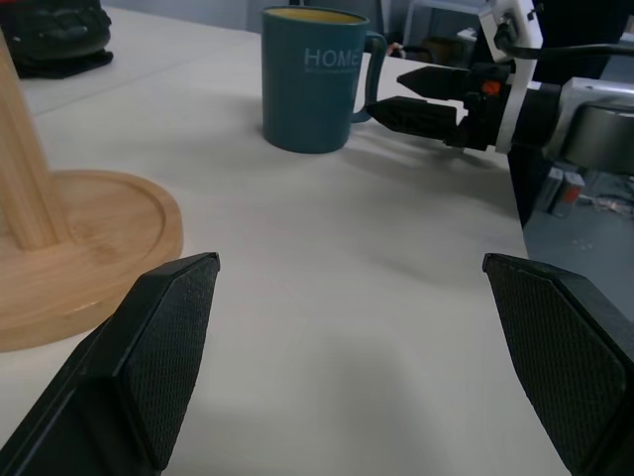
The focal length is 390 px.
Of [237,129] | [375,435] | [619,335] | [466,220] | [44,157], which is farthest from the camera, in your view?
[237,129]

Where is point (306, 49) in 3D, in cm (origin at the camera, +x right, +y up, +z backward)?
(-0.7, 12.9, -26.3)

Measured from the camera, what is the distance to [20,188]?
0.548 feet

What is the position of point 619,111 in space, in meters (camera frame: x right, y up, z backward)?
(0.190, 0.081, -0.242)

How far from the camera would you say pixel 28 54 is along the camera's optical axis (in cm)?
37.5

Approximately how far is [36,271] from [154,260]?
0.050 m

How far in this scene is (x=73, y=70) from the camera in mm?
422

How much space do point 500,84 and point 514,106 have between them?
0.020m

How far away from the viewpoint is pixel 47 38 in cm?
38.1

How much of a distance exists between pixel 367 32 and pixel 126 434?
0.968 feet

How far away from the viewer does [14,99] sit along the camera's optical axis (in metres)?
0.154

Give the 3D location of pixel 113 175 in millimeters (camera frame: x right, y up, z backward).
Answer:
(-125, 40, -237)

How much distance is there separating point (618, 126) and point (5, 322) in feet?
1.117

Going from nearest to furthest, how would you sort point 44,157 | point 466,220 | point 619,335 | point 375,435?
point 619,335 < point 375,435 < point 44,157 < point 466,220

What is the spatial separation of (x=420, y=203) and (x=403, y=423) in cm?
17.0

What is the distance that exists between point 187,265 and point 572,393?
0.255ft

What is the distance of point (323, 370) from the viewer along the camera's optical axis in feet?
0.515

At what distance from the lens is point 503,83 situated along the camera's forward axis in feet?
0.924

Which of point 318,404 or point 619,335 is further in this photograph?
point 318,404

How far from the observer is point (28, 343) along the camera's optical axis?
15.7 cm

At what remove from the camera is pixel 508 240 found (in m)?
0.253

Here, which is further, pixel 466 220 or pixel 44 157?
pixel 466 220
